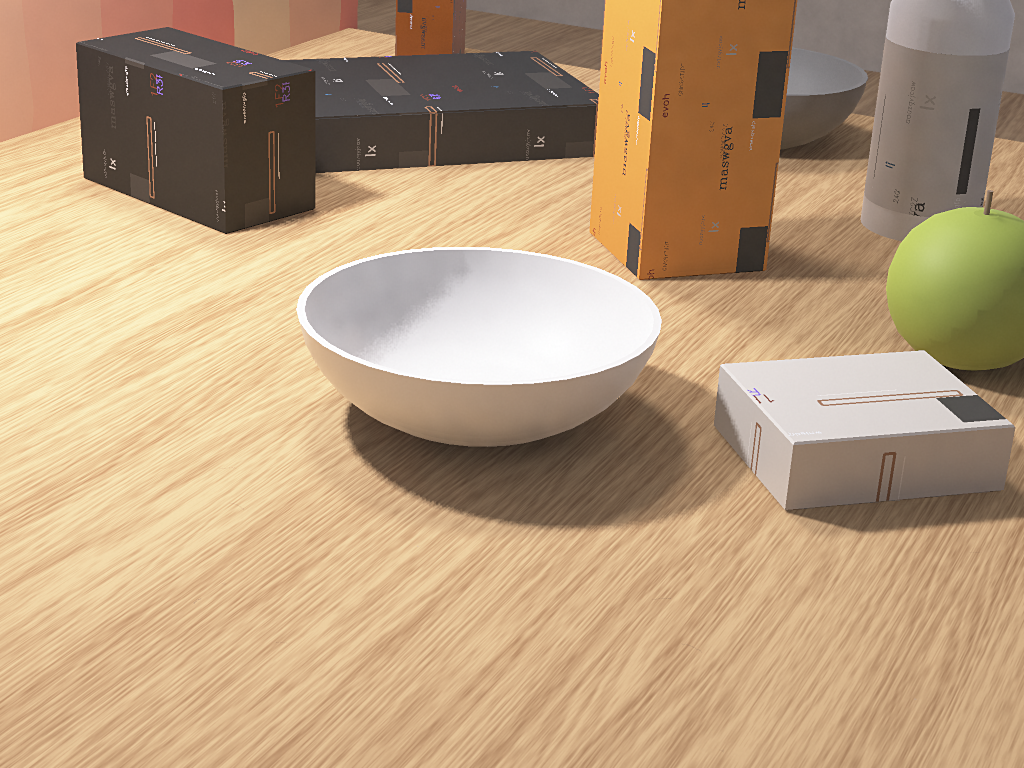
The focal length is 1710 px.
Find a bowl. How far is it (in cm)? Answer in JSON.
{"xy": [478, 340], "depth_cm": 71.2}
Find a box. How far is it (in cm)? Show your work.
Location: (861, 429)
Opposite edges: (726, 439), (1007, 420)
Apparent size = √((1007 - 726)² + (439 - 420)²) = 282 px
Physical size ≈ 10.4 cm
Depth = focal length · physical size / apparent size = 1710 · 10.4 / 282 = 63.1 cm
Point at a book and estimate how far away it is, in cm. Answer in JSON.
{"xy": [448, 111], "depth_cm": 95.7}
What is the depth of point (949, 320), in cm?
70.2
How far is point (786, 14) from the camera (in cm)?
78.2
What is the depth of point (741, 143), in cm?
80.2
